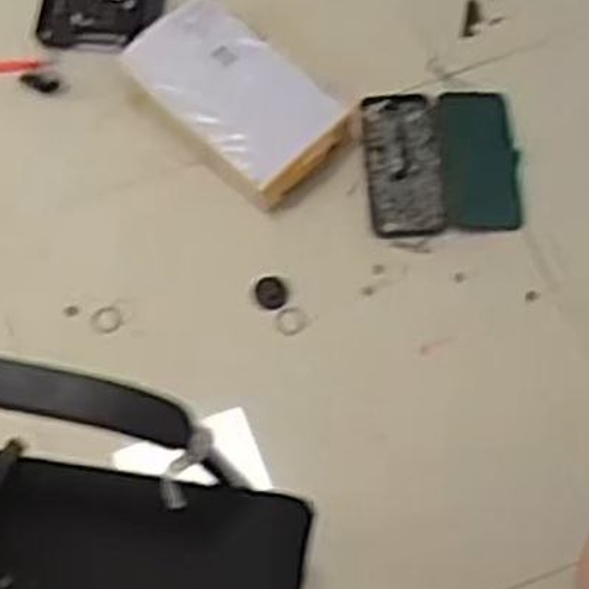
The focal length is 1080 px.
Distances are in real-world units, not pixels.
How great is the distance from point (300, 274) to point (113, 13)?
0.581 meters

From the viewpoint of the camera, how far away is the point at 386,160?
5.591ft

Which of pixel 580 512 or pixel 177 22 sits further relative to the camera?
pixel 177 22

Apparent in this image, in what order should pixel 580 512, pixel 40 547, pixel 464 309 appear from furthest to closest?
1. pixel 464 309
2. pixel 580 512
3. pixel 40 547

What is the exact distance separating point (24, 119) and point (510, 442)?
92.5 cm

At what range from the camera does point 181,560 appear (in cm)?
105.4

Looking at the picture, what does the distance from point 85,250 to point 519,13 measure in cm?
83.4

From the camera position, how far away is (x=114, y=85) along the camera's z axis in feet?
5.808

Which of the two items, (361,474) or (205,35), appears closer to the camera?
(361,474)

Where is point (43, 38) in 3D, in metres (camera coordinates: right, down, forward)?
(-0.424, -0.430, 1.832)

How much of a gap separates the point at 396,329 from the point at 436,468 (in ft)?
0.717

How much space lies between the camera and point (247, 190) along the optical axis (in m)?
1.669

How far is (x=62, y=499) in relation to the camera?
1071 millimetres

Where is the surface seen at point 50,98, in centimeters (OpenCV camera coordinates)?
(-39.9, -31.9, 177.1)

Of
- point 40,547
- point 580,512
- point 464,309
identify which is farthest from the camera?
point 464,309

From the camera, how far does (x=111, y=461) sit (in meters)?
1.110

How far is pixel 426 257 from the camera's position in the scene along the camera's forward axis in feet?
5.408

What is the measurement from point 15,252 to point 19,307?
87mm

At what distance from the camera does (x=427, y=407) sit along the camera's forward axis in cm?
157.2

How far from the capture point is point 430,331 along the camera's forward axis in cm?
161.6

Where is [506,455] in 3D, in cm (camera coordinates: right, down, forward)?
(29.9, 22.8, 152.5)

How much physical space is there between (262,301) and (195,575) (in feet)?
2.155

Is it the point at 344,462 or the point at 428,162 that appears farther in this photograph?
the point at 428,162
